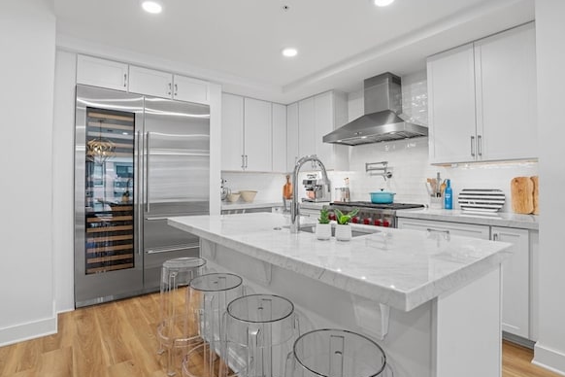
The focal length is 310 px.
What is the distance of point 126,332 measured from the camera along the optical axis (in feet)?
8.19

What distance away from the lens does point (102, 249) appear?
121 inches

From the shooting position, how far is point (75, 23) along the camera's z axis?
2648mm

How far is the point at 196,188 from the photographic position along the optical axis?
11.9 ft

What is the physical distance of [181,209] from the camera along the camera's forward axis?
11.5 feet

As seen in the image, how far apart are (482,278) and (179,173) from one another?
3030 millimetres

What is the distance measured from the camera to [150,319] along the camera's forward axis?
2754mm

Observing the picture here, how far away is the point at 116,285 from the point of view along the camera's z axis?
3144 mm

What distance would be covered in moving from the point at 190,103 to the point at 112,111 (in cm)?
87

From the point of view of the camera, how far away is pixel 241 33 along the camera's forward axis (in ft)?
9.44

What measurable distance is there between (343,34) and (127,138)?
2410 mm

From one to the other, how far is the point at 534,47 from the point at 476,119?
66 cm

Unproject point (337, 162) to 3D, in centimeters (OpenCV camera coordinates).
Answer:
(75, -36, 431)

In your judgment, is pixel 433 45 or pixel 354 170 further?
pixel 354 170

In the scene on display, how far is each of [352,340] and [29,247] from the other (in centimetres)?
262

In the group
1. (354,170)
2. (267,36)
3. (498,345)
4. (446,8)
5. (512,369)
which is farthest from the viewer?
(354,170)

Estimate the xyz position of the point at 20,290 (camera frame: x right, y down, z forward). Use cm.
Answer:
(-209, 81, 240)

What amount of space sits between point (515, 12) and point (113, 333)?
403cm

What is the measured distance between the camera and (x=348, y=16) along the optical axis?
258 centimetres

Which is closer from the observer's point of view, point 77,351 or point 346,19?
point 77,351

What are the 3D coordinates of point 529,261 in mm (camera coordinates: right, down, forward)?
(1791, 531, 2322)

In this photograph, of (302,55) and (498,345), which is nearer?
(498,345)

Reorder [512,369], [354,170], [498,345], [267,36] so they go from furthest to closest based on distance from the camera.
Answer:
[354,170] > [267,36] > [512,369] > [498,345]
